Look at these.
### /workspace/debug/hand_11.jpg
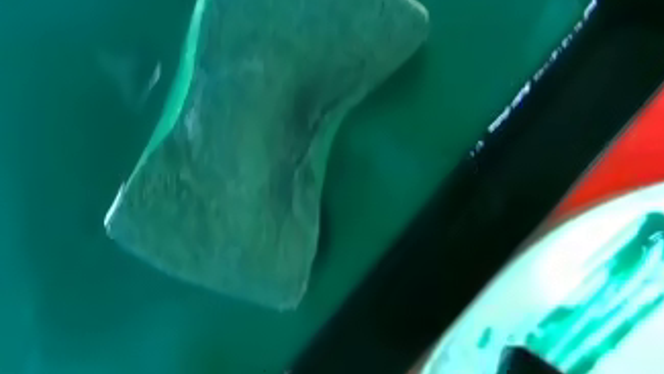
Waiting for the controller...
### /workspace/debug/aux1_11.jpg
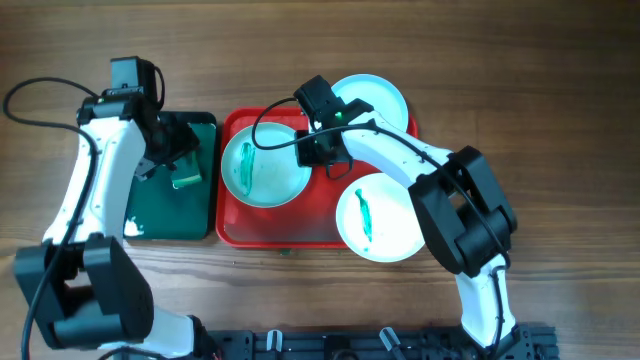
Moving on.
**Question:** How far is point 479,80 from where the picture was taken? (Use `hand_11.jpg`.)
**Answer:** I'd estimate 0.197 metres.

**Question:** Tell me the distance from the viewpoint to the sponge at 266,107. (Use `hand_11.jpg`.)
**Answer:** Around 0.163 metres.

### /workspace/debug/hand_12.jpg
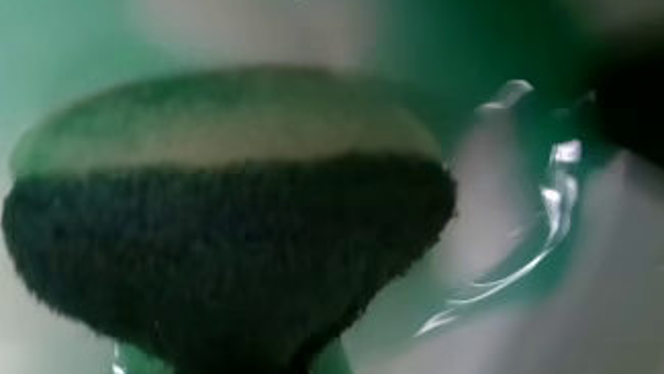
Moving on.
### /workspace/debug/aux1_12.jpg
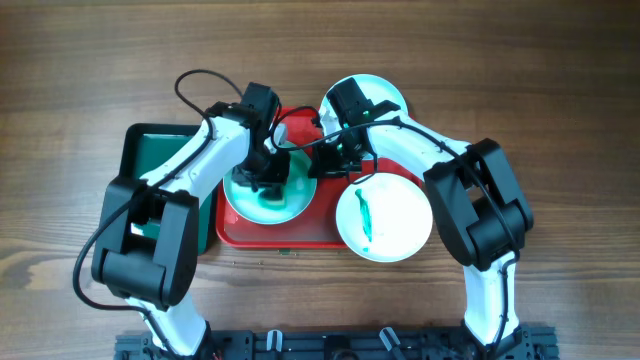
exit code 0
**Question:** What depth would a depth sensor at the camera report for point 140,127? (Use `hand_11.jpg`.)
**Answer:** Depth: 0.184 metres.

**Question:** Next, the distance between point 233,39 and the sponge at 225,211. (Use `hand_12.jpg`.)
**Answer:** Straight line: 0.023 metres.

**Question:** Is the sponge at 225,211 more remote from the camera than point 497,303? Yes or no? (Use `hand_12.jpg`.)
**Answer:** No.

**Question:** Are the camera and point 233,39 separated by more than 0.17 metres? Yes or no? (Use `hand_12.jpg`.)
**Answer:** No.

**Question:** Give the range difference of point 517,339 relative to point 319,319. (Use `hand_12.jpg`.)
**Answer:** 0.042 metres.

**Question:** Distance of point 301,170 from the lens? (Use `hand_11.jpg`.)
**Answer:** Somewhere near 0.174 metres.

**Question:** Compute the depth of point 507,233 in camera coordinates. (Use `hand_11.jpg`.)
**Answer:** About 0.184 metres from the camera.

